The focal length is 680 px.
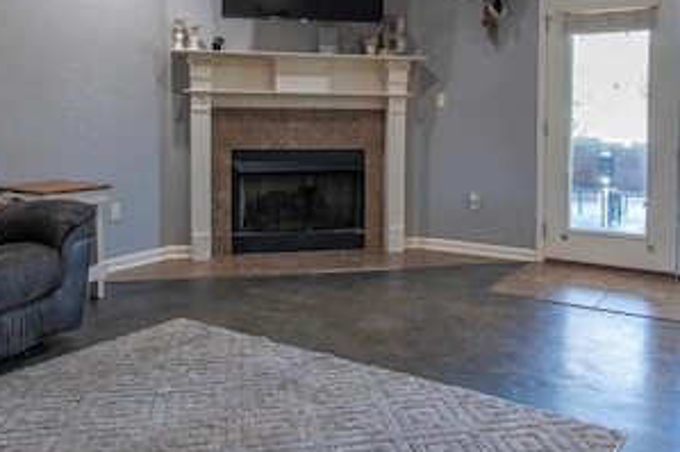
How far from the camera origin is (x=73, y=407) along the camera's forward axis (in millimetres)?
2694

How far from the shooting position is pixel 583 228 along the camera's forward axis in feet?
16.1

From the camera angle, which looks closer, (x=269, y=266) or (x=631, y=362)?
(x=631, y=362)

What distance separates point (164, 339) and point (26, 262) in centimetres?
74

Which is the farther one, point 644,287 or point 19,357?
point 644,287

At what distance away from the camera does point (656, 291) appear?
4.20m

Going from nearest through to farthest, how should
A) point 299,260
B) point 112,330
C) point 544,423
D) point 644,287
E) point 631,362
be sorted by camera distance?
point 544,423 → point 631,362 → point 112,330 → point 644,287 → point 299,260

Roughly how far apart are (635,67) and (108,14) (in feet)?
12.1

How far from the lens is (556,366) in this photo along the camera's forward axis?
3.04 m

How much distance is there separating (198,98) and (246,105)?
1.20 feet

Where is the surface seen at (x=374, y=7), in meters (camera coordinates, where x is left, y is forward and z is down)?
(-0.27, 5.11, -1.71)

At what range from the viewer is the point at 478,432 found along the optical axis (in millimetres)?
2424

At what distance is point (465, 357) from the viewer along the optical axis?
317 cm

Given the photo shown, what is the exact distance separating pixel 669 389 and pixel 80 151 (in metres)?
3.71

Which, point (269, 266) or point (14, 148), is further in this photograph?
point (269, 266)

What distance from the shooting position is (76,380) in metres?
2.95

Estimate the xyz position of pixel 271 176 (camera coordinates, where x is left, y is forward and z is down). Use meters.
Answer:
(0.54, 5.52, -0.42)

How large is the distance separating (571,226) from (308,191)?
6.93 ft

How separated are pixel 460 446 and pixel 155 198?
11.4 ft

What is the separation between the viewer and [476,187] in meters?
5.33

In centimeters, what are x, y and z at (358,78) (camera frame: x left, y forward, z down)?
(-15, 533, -120)

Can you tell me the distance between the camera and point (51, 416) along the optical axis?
2616 millimetres

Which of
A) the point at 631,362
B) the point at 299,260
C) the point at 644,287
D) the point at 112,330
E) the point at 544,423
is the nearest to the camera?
the point at 544,423
